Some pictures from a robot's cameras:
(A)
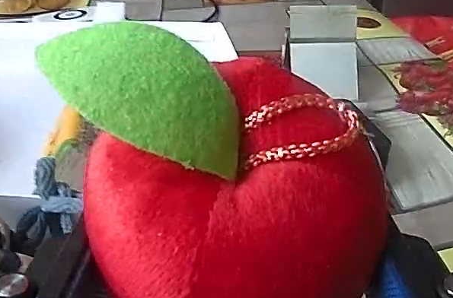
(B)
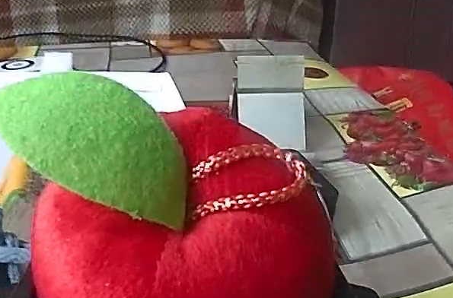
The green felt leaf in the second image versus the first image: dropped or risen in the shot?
Dropped.
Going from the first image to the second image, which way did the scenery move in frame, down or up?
Down.
